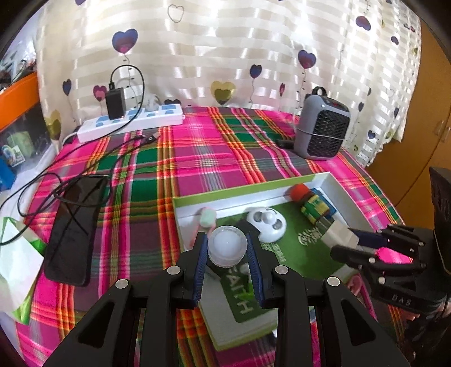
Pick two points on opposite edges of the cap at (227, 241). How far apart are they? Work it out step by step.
True size ≈ 3.0 cm
Edges: (227, 225), (227, 268)
Size in pixels = 268 − 225 = 43 px
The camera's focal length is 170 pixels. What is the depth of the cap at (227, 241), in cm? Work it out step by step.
Depth = focal length × true size ÷ size in pixels = 170 × 3.0 ÷ 43 = 11.9 cm
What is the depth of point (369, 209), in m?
0.249
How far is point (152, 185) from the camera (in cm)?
22.2
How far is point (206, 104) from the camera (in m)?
0.439
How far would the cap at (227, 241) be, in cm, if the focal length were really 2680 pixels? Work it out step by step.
Depth = focal length × true size ÷ size in pixels = 2680 × 3.0 ÷ 43 = 187.0 cm
